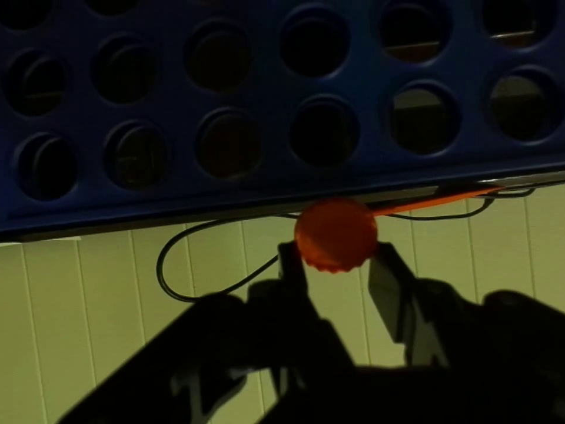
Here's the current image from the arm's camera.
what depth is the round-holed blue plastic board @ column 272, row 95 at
The depth of the round-holed blue plastic board @ column 272, row 95 is 0.154 metres.
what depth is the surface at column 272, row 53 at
The depth of the surface at column 272, row 53 is 0.153 metres.
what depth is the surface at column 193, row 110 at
The depth of the surface at column 193, row 110 is 0.155 metres.
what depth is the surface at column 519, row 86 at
The depth of the surface at column 519, row 86 is 0.162 metres.
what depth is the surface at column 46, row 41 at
The depth of the surface at column 46, row 41 is 0.154 metres.
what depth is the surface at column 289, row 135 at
The depth of the surface at column 289, row 135 is 0.155 metres.
